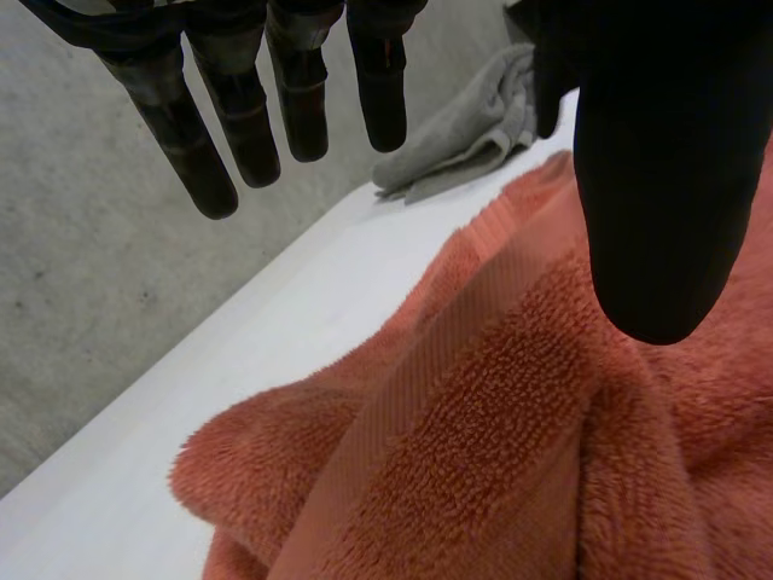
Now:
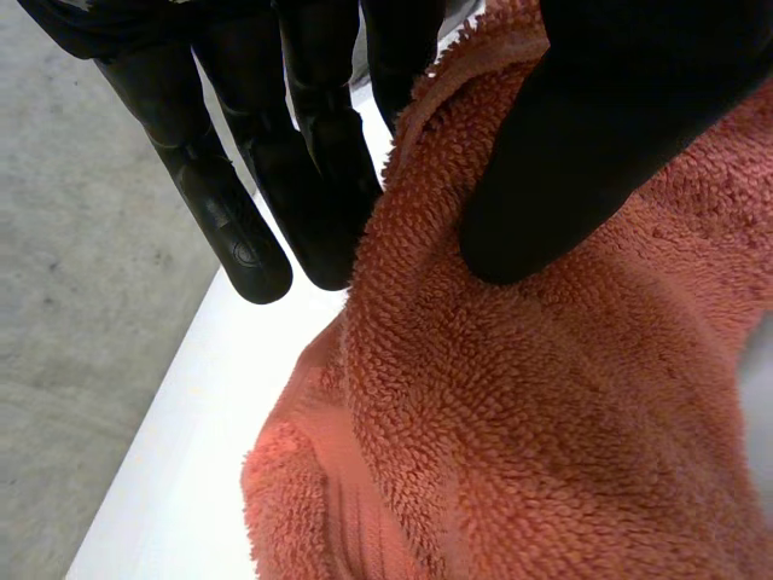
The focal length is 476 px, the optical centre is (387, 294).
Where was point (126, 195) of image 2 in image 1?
[140, 231]
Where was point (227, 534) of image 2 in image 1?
out of view
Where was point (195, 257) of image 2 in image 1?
[179, 308]
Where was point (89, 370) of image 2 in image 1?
[25, 383]
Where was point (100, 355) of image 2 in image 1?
[43, 372]
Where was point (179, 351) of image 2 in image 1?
[123, 393]
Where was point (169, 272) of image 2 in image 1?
[149, 313]
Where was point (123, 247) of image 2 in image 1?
[115, 276]
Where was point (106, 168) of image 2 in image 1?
[132, 203]
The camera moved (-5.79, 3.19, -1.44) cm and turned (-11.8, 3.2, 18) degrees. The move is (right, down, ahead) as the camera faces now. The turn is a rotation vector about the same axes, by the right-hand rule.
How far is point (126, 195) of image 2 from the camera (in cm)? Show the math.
Match in image 1: (140, 231)
Lens distortion: small
With the camera's turn undone = (140, 231) rotated by (11.8, -3.2, -18) degrees = (73, 216)
Shift in x = 73 - 126 = -53 px
Pixels from centre = 73 - 387 = -314 px
Depth = (focal length · move right - pixels from centre · move ahead) / shift = (476 · (-5.79) - (-314) · (-1.44)) / (-53) = (-2756.04 - 452.16) / (-53) = -3208.2 / (-53) = 60.5 cm
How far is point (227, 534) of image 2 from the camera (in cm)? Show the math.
Match in image 1: out of view, so can't triangulate
Depth by eye ≈ 30.7 cm
